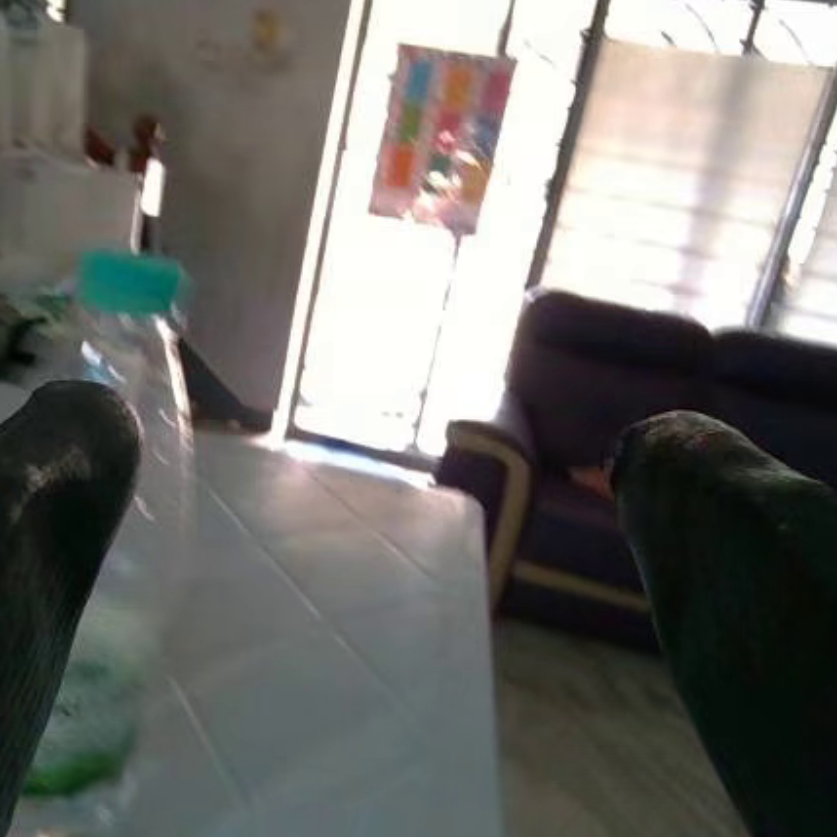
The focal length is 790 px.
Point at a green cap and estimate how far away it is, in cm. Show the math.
Location: (135, 285)
Edges: (81, 280), (186, 284)
Size in pixels = sqrt((186 - 81)^2 + (284 - 280)^2) = 105 px
Actual size ≈ 2.8 cm
Depth = focal length * actual size / size in pixels = 790 * 2.8 / 105 = 21.1 cm
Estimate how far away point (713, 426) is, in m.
0.093
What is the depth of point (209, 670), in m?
0.390
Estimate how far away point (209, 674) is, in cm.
38.7
